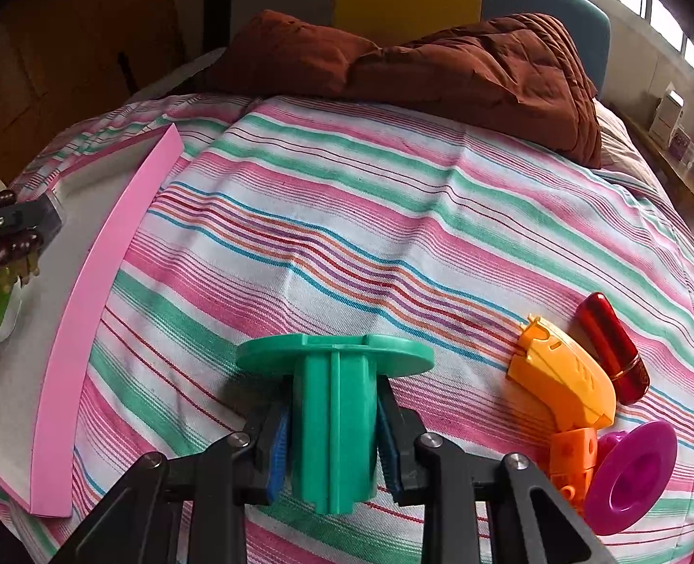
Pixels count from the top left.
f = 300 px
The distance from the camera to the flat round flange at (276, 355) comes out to 9.6 centimetres.
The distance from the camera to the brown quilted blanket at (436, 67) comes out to 21.9 centimetres.
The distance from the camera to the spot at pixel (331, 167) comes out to 19.9 centimetres.
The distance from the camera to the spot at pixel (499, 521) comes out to 5.1 centimetres.
